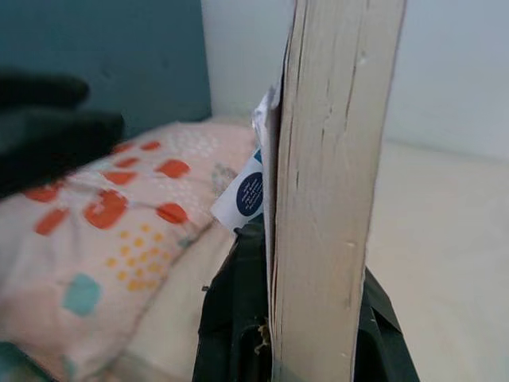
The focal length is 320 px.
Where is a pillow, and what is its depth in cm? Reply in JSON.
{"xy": [119, 239], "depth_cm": 51.2}
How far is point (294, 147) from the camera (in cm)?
6.1
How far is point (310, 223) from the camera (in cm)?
6.1
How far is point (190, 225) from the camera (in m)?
0.600
